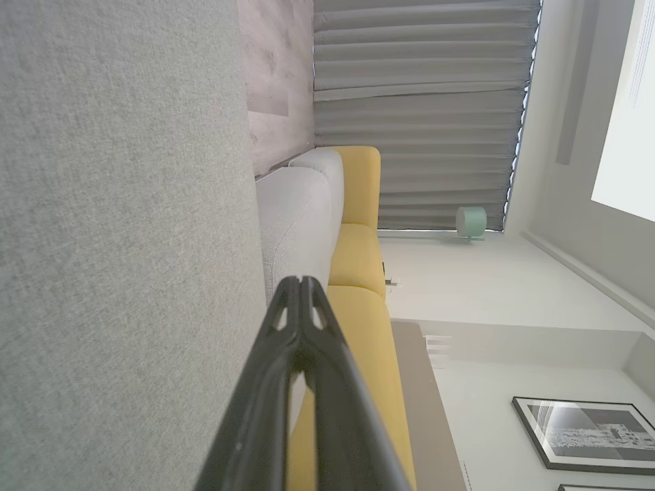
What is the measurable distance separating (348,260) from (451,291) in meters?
0.840

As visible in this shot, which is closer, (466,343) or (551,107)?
(466,343)

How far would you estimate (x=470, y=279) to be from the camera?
259.3cm

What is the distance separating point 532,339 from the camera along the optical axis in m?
2.026

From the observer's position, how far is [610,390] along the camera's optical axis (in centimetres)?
187.9

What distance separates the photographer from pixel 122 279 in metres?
0.146

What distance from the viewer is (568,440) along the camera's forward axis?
5.051 feet

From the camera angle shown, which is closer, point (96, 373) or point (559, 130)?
point (96, 373)

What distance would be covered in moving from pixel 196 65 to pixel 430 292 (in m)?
2.374

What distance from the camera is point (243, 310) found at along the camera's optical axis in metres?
0.320

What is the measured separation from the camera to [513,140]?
3.462 m

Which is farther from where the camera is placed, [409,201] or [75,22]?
[409,201]

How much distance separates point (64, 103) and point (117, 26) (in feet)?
0.179

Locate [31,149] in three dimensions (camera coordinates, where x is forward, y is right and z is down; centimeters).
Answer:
(10.2, -10.0, -3.3)

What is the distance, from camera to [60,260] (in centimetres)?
11.3

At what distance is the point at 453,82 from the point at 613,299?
7.442 ft

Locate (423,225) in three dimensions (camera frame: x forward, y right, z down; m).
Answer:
(3.787, 1.046, -0.218)

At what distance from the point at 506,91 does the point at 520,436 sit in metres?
3.035

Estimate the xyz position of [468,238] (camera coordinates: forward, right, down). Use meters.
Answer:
(3.544, 1.433, -0.070)

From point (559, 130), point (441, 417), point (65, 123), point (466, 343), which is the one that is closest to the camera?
point (65, 123)

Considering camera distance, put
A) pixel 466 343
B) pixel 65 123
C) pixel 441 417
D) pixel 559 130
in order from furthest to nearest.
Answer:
pixel 559 130 → pixel 466 343 → pixel 441 417 → pixel 65 123

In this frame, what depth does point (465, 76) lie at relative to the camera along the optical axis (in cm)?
329.1

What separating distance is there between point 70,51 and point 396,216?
148.08 inches
